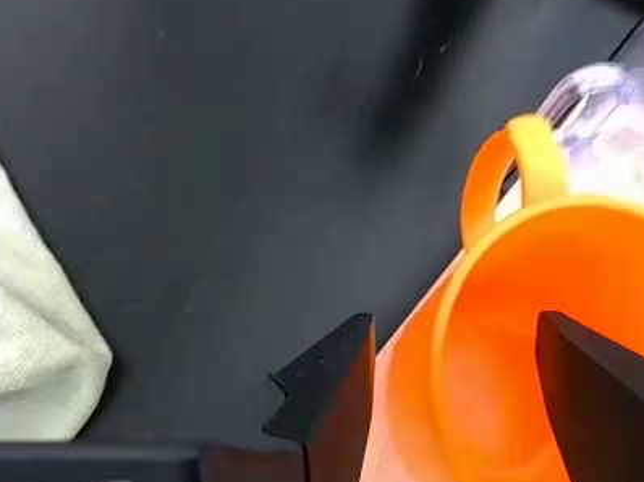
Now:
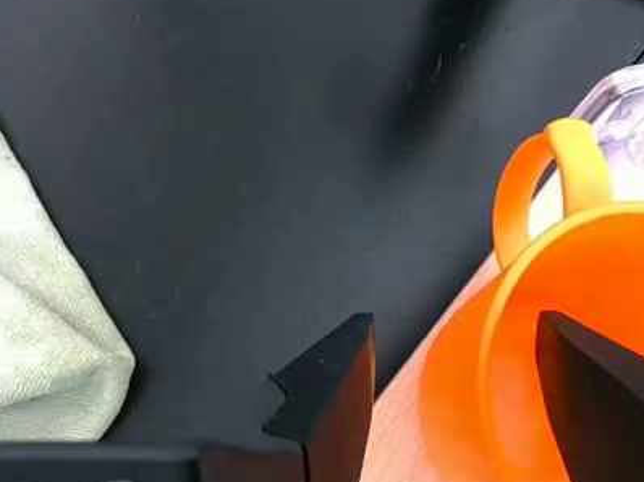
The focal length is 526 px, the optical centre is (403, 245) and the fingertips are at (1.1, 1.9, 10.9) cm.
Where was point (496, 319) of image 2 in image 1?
[450, 309]
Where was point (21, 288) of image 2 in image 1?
out of view
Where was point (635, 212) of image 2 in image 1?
[589, 205]
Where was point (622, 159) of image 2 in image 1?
[586, 157]
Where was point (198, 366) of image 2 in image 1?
[176, 362]
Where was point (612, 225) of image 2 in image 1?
[566, 218]
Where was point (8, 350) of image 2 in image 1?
out of view
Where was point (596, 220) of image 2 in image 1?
[549, 213]
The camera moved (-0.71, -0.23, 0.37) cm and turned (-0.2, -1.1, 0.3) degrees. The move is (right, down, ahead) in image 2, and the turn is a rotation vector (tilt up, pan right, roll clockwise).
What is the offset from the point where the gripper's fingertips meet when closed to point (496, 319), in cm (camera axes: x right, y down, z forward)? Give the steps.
Match in image 1: (450, 309)
Lens distortion: small
With the camera's turn undone = (450, 309) rotated by (0.2, 1.1, -0.3) degrees = (461, 307)
Disparity in x = 461 - 496 = -35 px
Pixels from centre = 461 - 403 = 58 px
Depth = (focal length * move right - pixels from centre * move ahead) / disparity = (526 * (-0.71) - 58 * 0.37) / (-35) = (-373.46 - 21.46) / (-35) = -394.92 / (-35) = 11.3 cm
Right of the camera = (x - centre x) * depth / focal length = (496 - 403) * 11.3 / 526 = 2.0 cm
Down from the camera = (y - centre y) * depth / focal length = (319 - 245) * 11.3 / 526 = 1.6 cm
Offset = (right, down, depth) - fingertips = (2.0, 1.6, 11.3) - (1.1, 1.9, 10.9) = (0.9, -0.3, 0.4) cm
Would the fingertips close on that exact spot? yes
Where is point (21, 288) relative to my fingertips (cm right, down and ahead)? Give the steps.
Match in image 1: out of view, so can't triangulate
Depth ~ 27.3 cm
Right of the camera ~ -20.0 cm
Down from the camera ~ 2.3 cm
Offset = (right, down, depth) - fingertips = (-20.0, 2.3, 27.3) - (1.1, 1.9, 10.9) = (-21.1, 0.4, 16.4) cm
Would the fingertips close on that exact spot? no
